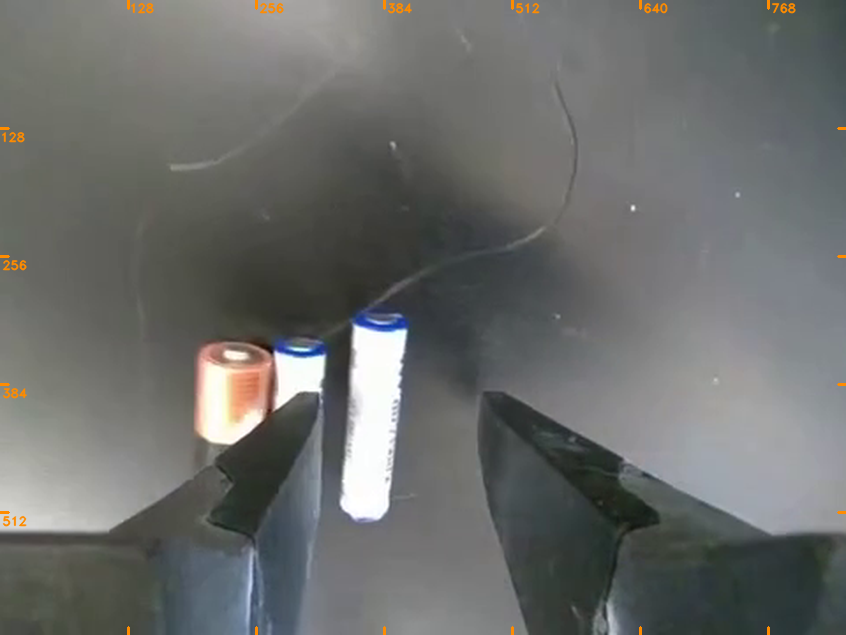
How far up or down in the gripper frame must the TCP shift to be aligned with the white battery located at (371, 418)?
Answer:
0.2 centimetres down
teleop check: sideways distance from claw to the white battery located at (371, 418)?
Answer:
0.5 centimetres left
